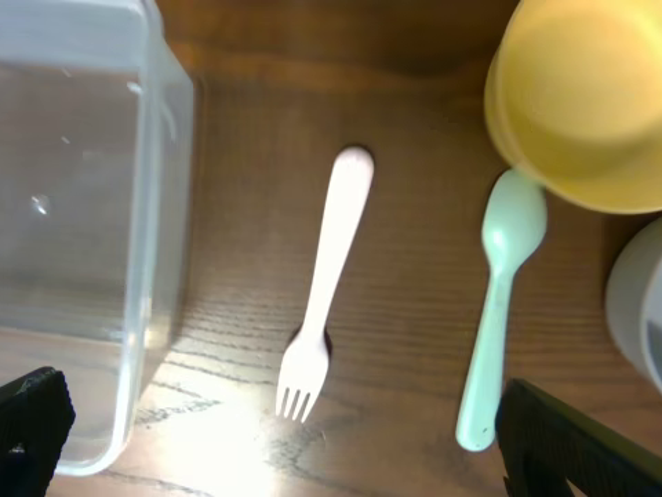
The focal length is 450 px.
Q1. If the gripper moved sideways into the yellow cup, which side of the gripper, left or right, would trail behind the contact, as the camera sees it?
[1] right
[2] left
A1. [2] left

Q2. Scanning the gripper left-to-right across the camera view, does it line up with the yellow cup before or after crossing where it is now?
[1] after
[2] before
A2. [1] after

